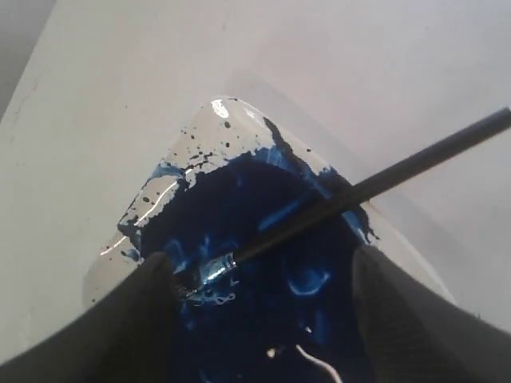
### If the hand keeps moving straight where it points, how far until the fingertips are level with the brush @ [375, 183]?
About 124 mm.

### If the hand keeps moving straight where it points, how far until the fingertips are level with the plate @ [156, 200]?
About 204 mm.

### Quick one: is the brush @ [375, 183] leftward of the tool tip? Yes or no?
No

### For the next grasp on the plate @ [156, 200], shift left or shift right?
From what I can see, left.

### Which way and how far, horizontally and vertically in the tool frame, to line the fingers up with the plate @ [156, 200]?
Move the gripper 82 mm left and 63 mm down.

